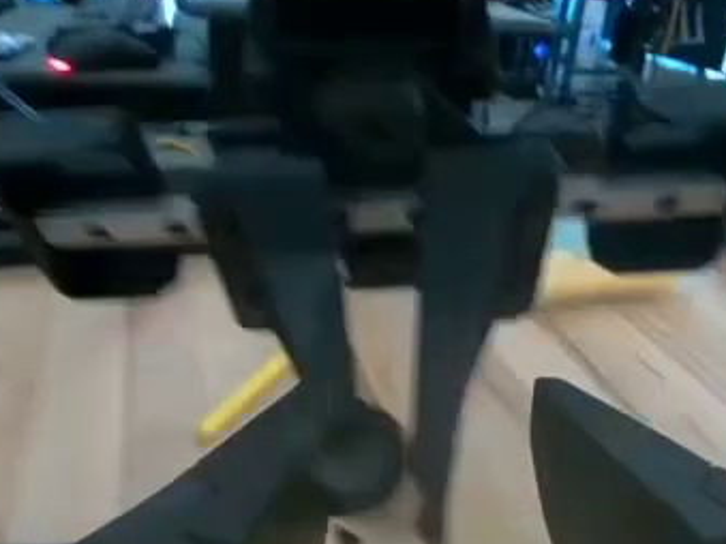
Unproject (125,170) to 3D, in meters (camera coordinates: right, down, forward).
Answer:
(-0.056, -0.024, 0.164)

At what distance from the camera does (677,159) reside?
0.16 meters

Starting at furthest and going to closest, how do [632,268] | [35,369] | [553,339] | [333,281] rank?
1. [553,339]
2. [35,369]
3. [632,268]
4. [333,281]

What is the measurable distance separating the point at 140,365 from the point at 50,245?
242 mm

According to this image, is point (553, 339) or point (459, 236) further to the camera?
point (553, 339)

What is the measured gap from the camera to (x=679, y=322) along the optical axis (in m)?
0.50

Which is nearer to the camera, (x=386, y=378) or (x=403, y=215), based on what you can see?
(x=403, y=215)

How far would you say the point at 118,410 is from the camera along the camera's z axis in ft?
1.22

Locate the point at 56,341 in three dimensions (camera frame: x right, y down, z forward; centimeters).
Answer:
(-18.7, 4.3, 42.6)

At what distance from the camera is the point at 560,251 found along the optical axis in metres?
0.52

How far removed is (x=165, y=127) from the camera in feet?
2.74

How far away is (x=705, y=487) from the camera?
6.9 cm

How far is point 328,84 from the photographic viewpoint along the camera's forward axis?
0.544 feet

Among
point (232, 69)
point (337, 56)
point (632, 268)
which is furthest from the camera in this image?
point (232, 69)

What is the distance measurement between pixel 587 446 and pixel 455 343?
0.06 m

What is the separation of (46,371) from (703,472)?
0.39 meters

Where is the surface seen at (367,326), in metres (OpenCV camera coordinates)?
(0.003, 0.037, 0.465)

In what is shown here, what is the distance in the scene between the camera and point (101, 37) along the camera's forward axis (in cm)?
83.4

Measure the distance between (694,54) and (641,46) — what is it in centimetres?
36.1

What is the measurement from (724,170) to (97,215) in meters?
0.15

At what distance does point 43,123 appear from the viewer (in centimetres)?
16.4

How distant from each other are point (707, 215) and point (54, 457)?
306mm

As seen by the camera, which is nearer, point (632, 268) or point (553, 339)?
point (632, 268)
